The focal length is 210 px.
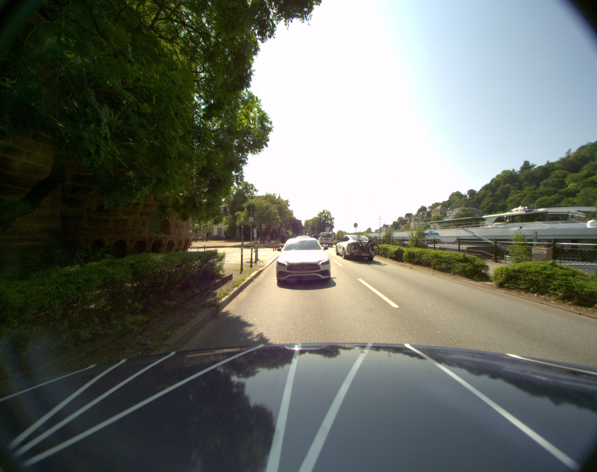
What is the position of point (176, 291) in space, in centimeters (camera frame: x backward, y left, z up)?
(-418, 247, -105)

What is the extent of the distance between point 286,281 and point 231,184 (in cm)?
326

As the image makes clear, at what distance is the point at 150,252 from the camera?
10.5 m

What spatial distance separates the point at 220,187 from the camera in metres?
4.94

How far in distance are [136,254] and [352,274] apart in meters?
9.98

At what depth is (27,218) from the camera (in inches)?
219

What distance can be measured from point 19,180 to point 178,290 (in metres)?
7.78

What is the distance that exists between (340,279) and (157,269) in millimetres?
5917

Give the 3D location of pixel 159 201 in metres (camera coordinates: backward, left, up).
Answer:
(-2.68, 1.79, 0.47)

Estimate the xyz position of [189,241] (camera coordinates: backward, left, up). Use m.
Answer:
(-12.62, 6.64, -0.18)

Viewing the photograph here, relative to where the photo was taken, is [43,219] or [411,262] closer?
[43,219]

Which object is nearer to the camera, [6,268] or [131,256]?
[6,268]

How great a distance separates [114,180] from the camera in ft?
7.03

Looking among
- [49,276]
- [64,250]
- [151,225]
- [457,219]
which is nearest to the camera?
[49,276]

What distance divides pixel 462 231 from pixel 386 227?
8.83m

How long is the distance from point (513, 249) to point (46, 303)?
15.8 m

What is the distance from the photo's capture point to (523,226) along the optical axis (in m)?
18.6

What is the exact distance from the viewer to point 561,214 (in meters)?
19.2

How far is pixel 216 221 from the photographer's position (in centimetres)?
867

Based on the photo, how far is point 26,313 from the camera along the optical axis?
71.7 inches

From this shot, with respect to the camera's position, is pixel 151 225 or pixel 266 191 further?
pixel 266 191

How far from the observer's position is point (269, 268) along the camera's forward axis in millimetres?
10947

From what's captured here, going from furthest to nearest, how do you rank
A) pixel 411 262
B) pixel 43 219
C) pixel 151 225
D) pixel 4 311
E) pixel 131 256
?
1. pixel 411 262
2. pixel 151 225
3. pixel 131 256
4. pixel 43 219
5. pixel 4 311
